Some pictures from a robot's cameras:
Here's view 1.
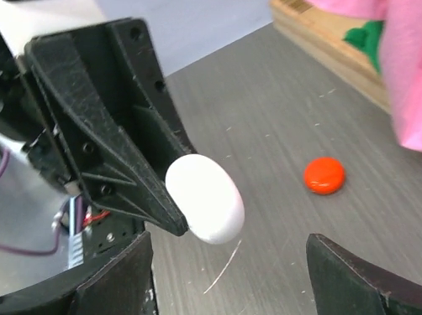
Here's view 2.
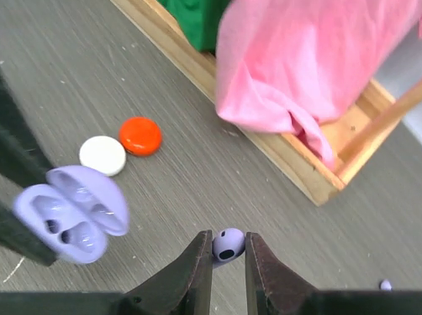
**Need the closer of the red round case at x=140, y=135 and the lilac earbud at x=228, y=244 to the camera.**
The lilac earbud is nearer the lens.

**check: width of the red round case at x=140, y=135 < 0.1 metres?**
yes

